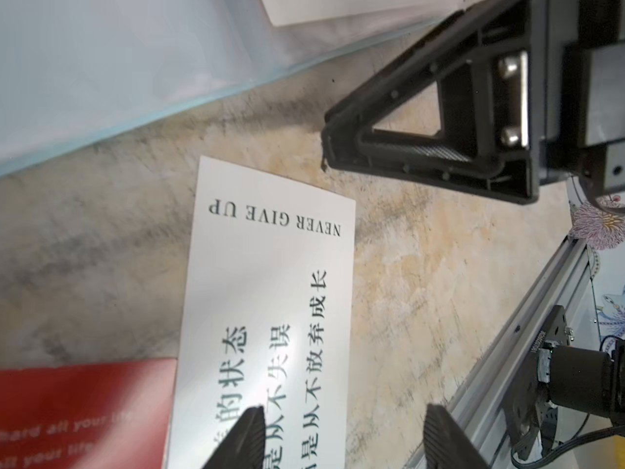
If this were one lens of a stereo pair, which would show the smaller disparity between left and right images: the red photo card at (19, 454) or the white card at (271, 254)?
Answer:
The white card
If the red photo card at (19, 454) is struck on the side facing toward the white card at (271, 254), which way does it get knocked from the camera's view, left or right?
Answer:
Left
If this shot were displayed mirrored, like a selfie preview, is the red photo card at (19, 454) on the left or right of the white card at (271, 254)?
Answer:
Right
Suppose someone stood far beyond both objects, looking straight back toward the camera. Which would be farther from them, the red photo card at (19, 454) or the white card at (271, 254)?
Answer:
The red photo card
